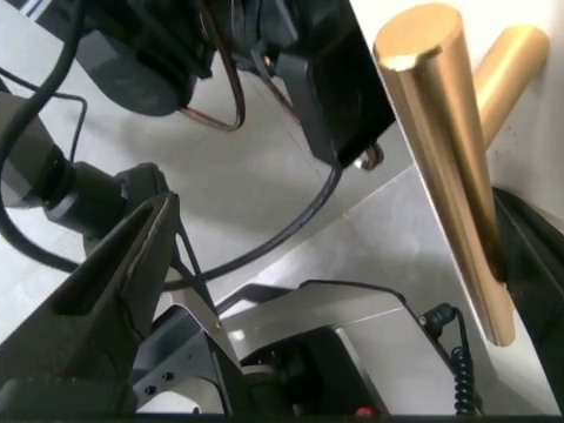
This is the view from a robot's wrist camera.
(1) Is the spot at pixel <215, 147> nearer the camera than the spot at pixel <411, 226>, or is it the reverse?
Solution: the spot at pixel <215, 147>
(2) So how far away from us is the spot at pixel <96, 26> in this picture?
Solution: about 22.3 cm
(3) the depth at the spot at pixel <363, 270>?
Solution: about 90.4 cm
